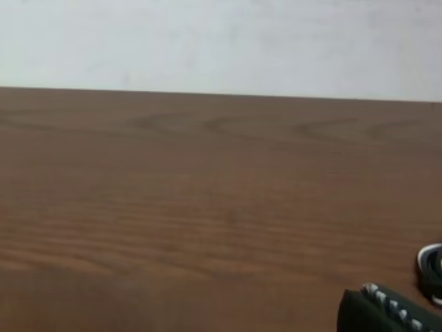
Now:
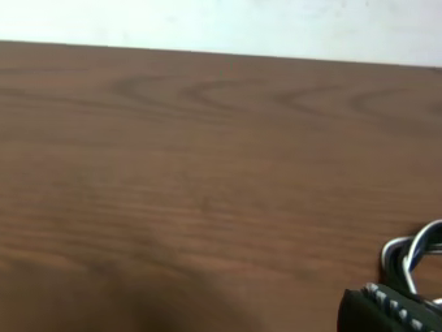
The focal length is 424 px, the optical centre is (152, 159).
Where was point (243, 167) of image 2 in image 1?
[265, 185]
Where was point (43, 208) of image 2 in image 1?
[67, 220]
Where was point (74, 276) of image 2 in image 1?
[98, 278]
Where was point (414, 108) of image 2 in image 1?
[431, 136]
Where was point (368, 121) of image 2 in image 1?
[387, 146]
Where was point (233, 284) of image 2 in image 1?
[262, 286]
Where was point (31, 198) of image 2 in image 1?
[56, 211]
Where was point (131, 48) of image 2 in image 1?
[151, 92]
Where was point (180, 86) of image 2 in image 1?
[198, 121]
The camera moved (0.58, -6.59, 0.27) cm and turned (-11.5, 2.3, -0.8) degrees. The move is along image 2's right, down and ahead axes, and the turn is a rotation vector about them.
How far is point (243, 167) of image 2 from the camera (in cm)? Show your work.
In image 1: (265, 185)
Lens distortion: small
Corrected for the turn = (265, 185) rotated by (11.5, -2.3, 0.8) degrees = (248, 101)
Shift in y = 101 − 167 = -66 px
Pixels from centre = 101 − 159 = -58 px
Depth = (focal length × move down − pixels from centre × move ahead) ÷ shift = (424 × (-6.59) − (-58) × 0.27) ÷ (-66) = (-2794.16 − (-15.66)) ÷ (-66) = -2778.5 ÷ (-66) = 42.1 cm
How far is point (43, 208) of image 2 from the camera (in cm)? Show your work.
In image 1: (67, 220)
Lens distortion: small
Corrected for the turn = (67, 220) rotated by (11.5, -2.3, 0.8) degrees = (50, 133)
Shift in y = 133 − 208 = -75 px
Pixels from centre = 133 − 159 = -26 px
Depth = (focal length × move down − pixels from centre × move ahead) ÷ shift = (424 × (-6.59) − (-26) × 0.27) ÷ (-75) = (-2794.16 − (-7.02)) ÷ (-75) = -2787.14 ÷ (-75) = 37.2 cm
